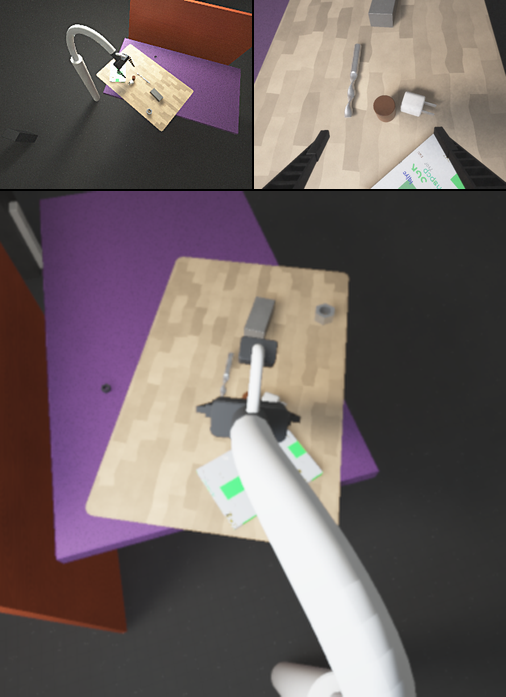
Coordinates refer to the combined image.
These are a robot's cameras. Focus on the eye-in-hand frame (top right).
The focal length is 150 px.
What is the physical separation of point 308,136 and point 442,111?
193 mm

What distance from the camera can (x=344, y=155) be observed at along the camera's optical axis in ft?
0.677

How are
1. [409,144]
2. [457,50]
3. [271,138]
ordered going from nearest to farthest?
[409,144]
[271,138]
[457,50]

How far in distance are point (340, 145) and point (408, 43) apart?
19.5 cm

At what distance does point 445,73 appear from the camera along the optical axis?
23.7 centimetres

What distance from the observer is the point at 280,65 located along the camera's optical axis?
0.918 feet

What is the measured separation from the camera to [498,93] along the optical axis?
215mm

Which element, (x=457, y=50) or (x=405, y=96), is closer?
(x=405, y=96)

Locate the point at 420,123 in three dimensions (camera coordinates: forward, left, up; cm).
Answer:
(21.1, -5.6, -4.0)

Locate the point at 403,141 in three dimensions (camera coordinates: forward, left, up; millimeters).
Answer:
(205, -31, -62)

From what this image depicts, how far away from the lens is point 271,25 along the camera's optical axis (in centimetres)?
32.6

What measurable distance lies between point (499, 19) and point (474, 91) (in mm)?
1661

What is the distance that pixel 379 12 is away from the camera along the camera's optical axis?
26.3 centimetres

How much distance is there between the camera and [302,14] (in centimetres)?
32.9

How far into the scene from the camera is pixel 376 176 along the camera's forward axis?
192 mm

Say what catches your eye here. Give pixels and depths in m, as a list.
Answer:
- block (382, 12): 0.262 m
- cylinder (385, 108): 0.190 m
- plug (415, 104): 0.198 m

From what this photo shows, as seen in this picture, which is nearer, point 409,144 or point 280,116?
point 409,144

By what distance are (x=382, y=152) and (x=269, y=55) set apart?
10.85 inches
